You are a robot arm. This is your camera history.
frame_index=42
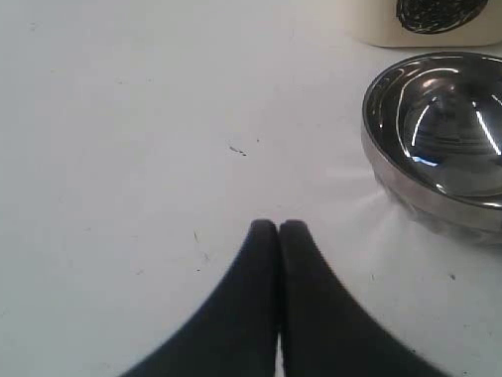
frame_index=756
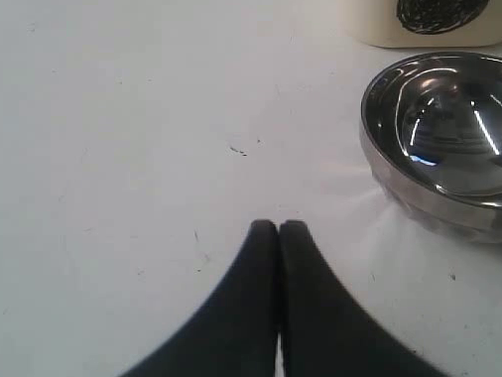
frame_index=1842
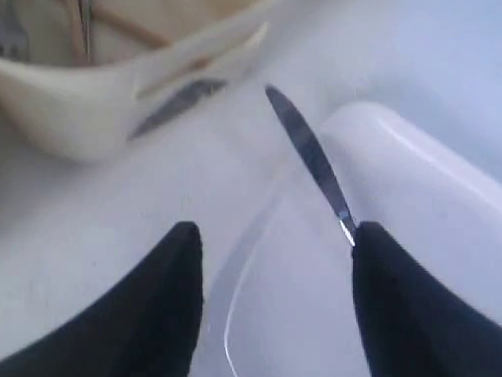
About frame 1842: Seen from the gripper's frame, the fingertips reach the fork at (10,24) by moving 17.6 centimeters to the left, 2.0 centimeters up and 23.2 centimeters forward.
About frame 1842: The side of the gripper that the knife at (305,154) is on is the right.
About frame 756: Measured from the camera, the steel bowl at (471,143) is 26.3 centimeters away.
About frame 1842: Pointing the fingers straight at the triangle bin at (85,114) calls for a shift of 8.3 centimeters to the left and 0.2 centimeters up.
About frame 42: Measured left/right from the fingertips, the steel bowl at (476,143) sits 10.8 centimeters to the right.
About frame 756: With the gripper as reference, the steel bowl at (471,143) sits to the right.
